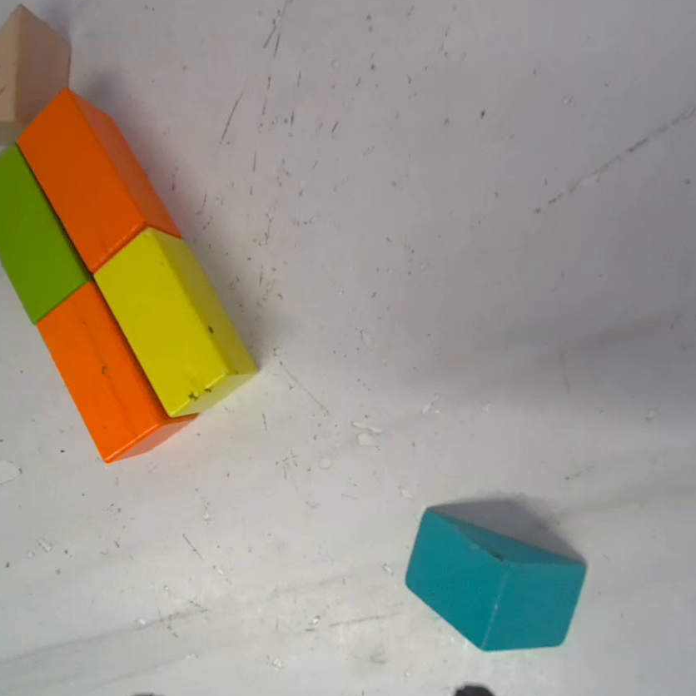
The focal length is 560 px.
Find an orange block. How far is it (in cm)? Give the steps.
Pixel: (101, 193)
Opposite edges: (47, 105), (128, 240)
Span in the image = √((128 − 47)² + (240 − 105)²) = 157 px
Real span ≈ 5.9 cm
Depth = focal length × real span / span in the image = 560 × 5.9 / 157 = 21.0 cm
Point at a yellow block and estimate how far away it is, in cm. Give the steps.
Pixel: (195, 360)
Opposite edges: (128, 243), (217, 400)
Span in the image = √((217 − 128)² + (400 − 243)²) = 180 px
Real span ≈ 6.3 cm
Depth = focal length × real span / span in the image = 560 × 6.3 / 180 = 19.6 cm
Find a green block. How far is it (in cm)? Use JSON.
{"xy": [45, 270], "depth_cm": 21.8}
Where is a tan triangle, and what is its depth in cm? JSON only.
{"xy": [17, 75], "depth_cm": 21.7}
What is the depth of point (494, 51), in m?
0.196
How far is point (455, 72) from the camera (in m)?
0.200
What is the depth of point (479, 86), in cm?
19.8
